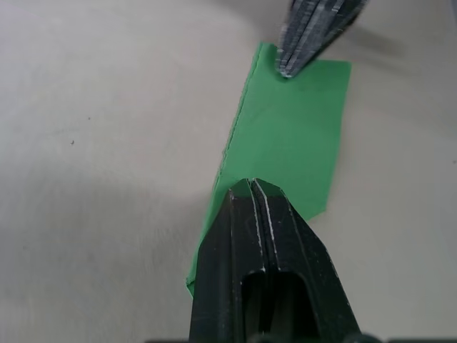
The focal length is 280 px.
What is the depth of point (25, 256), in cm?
9.1
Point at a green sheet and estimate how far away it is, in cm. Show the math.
Pixel: (283, 143)
Edges: (227, 141), (334, 165)
Apparent span = √((334 - 227)² + (165 - 141)²) = 110 px
Actual span ≈ 4.6 cm
Depth = focal length · actual span / apparent span = 280 · 4.6 / 110 = 11.7 cm
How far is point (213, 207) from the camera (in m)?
0.108
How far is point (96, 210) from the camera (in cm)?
10.0
